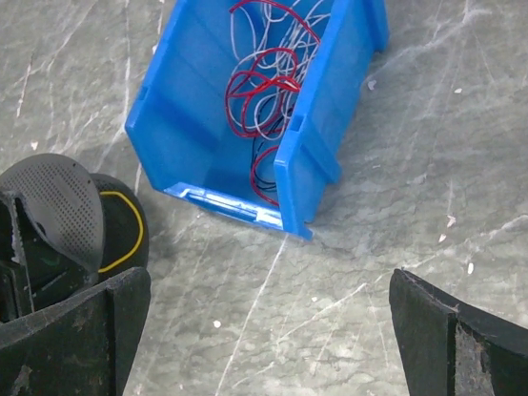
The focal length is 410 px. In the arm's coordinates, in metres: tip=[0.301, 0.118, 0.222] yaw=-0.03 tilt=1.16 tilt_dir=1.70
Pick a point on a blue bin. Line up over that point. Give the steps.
Blue bin: at (194, 155)
Going straight down, the gripper lands at: (370, 311)
Error right in the picture ≈ -0.156 m
Error up in the picture ≈ 0.150 m
Picture right, in the arm's axes = (cos(yaw), sin(yaw)) = (cos(-0.03), sin(-0.03)) = (1.000, -0.030)
Picture up, in the arm's axes = (-sin(yaw), cos(yaw)) = (0.030, 1.000)
Move = error right × picture right + error up × picture up = -0.156 × (1.000, -0.030) + 0.150 × (0.030, 1.000) = (-0.151, 0.155) m
Goal = tip + move = (0.301, 0.118) + (-0.151, 0.155) = (0.150, 0.273) m
Length of the move = √((-0.151)² + 0.155²) = 0.216 m
Lined up before the move (within 0.02 m)? 0.216 ≥ 0.02, so no
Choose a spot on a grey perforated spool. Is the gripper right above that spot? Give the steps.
Grey perforated spool: at (53, 183)
Going straight down, the gripper lands at: (370, 311)
Error right in the picture ≈ -0.298 m
Error up in the picture ≈ 0.128 m
Picture right, in the arm's axes = (cos(yaw), sin(yaw)) = (cos(-0.03), sin(-0.03)) = (1.000, -0.030)
Picture up, in the arm's axes = (-sin(yaw), cos(yaw)) = (0.030, 1.000)
Move = error right × picture right + error up × picture up = -0.298 × (1.000, -0.030) + 0.128 × (0.030, 1.000) = (-0.294, 0.137) m
Goal = tip + move = (0.301, 0.118) + (-0.294, 0.137) = (0.007, 0.255) m
Length of the move = √((-0.294)² + 0.137²) = 0.324 m
Lined up (within 0.02 m)? 0.324 ≥ 0.02, so no
